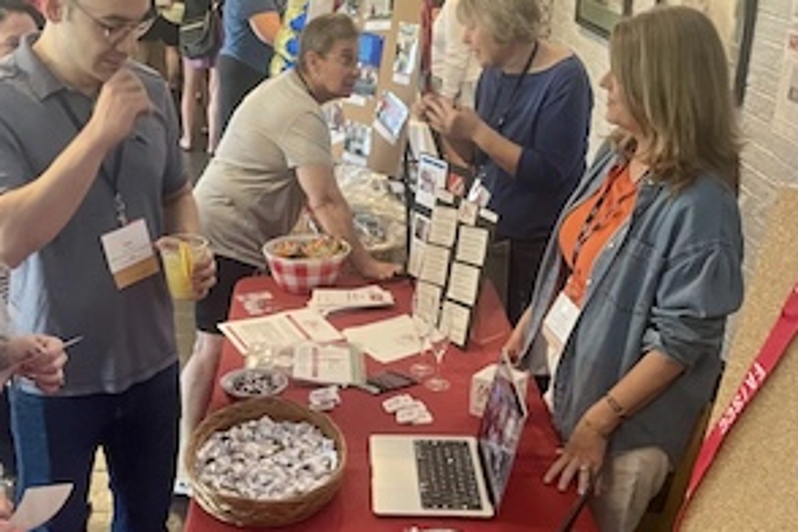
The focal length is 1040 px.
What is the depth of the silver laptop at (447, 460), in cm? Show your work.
Endpoints: (368, 442), (520, 442)
True size: about 26.9 cm
Apparent size = 520 - 368 = 152 px
Distance from the camera = focal length * true size / apparent size = 1040 * 26.9 / 152 = 184.1 cm
